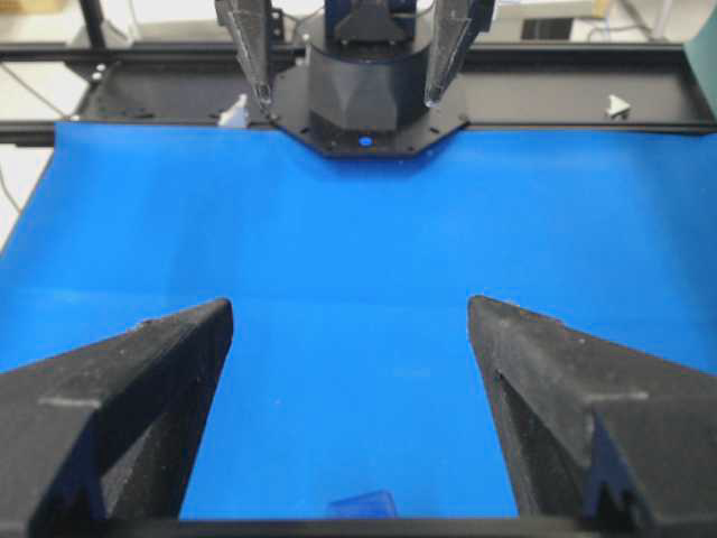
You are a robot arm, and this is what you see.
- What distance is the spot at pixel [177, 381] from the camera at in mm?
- Close to 125 mm.
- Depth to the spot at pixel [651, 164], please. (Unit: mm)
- It's roughly 683 mm from the lens.
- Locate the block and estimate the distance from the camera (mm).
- [364, 506], 415 mm
